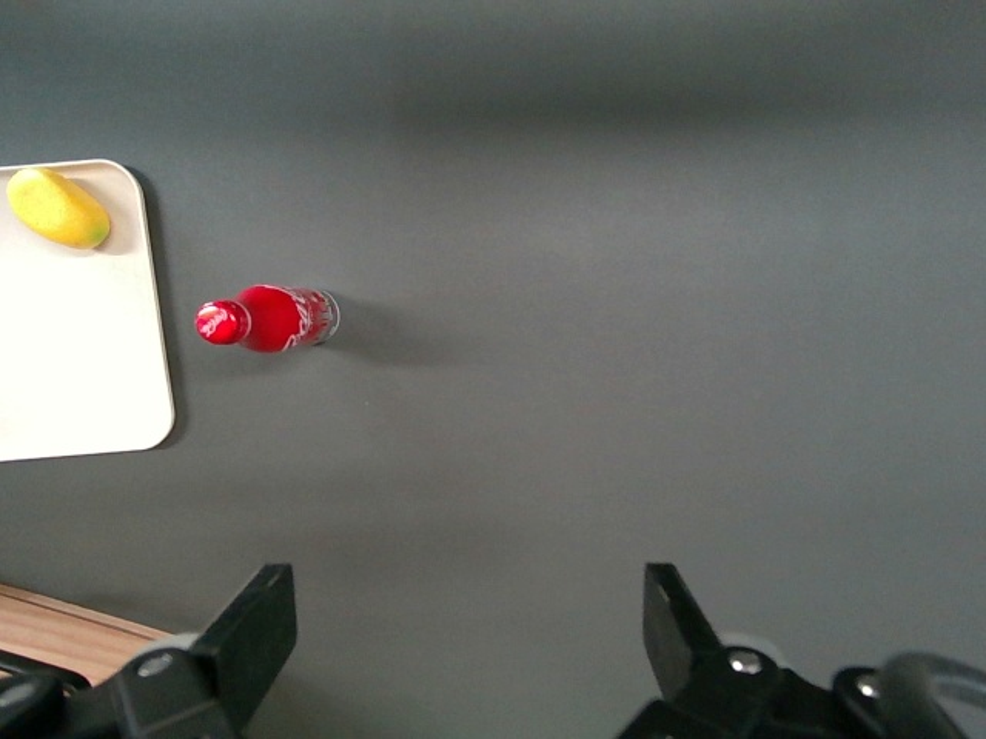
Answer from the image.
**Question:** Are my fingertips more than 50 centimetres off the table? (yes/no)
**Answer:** No

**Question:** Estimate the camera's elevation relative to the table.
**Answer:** Approx. 55.4 centimetres

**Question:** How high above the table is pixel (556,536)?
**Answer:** Approx. 0.0 centimetres

